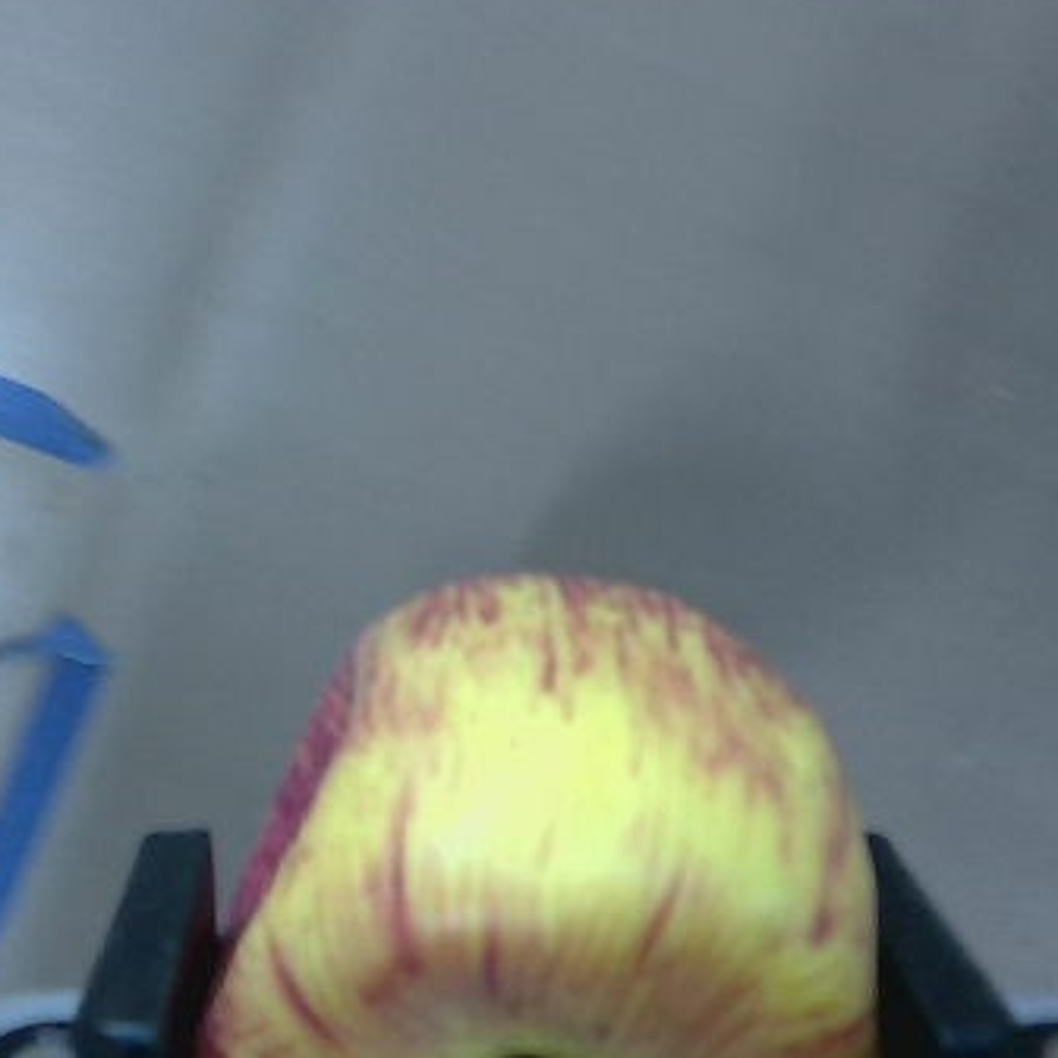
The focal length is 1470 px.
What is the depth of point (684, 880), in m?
0.114
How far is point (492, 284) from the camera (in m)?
0.248
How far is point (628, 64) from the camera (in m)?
0.242
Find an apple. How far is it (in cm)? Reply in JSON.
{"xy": [552, 936], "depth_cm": 11.2}
